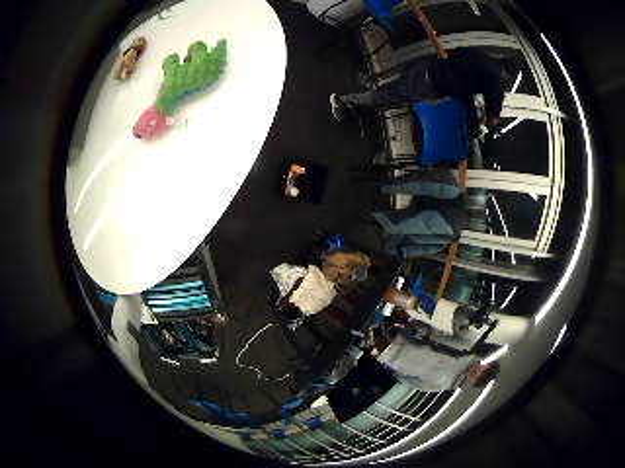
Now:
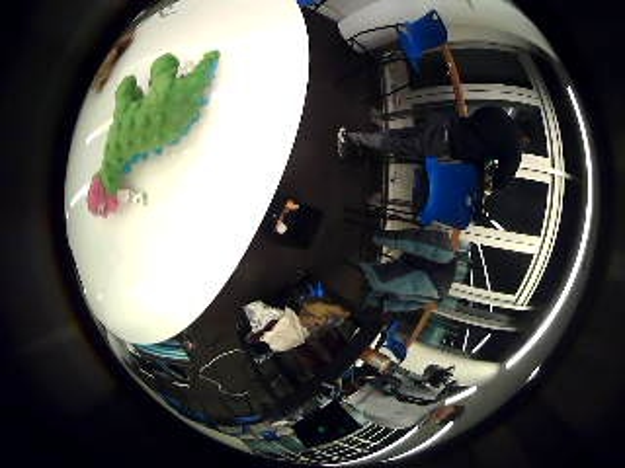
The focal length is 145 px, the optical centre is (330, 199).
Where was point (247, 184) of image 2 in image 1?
[257, 108]
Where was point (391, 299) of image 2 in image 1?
[409, 246]
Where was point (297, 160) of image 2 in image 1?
[296, 131]
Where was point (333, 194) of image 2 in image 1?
[336, 155]
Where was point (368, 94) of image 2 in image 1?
[352, 61]
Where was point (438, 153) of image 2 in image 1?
[423, 94]
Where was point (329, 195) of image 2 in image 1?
[332, 157]
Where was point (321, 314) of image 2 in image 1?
[342, 264]
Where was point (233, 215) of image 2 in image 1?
[250, 127]
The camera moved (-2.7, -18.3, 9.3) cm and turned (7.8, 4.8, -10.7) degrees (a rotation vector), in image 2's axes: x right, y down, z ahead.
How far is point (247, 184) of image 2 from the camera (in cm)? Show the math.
Same point in image 1: (257, 108)
Lens distortion: too large to triangulate
Depth: about 20.7 cm
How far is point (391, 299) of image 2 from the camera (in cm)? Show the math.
Same point in image 1: (409, 246)
Lens distortion: too large to triangulate
Depth: about 99.2 cm
